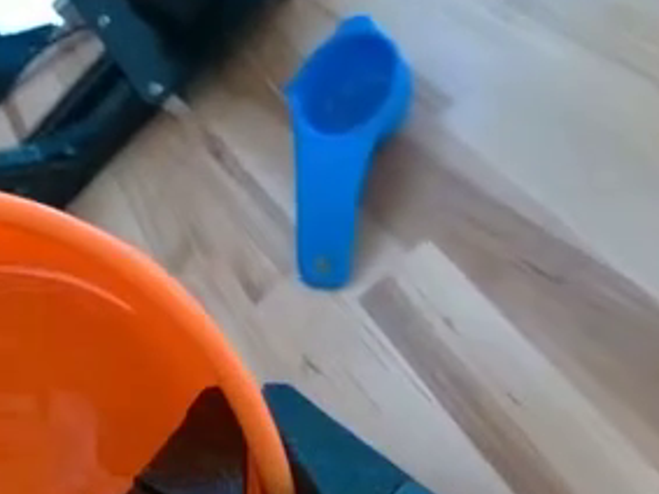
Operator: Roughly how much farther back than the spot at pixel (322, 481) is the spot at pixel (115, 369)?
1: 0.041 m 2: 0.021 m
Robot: 1
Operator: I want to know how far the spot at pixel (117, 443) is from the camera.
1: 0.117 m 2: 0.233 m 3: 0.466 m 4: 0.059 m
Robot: 1
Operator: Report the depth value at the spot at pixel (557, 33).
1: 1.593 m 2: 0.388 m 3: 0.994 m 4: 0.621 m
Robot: 2
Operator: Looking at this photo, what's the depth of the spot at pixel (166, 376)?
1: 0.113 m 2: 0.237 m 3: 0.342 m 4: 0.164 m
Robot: 1
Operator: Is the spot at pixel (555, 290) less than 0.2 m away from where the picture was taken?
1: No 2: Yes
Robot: 1
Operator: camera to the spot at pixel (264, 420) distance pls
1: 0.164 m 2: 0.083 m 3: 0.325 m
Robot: 2
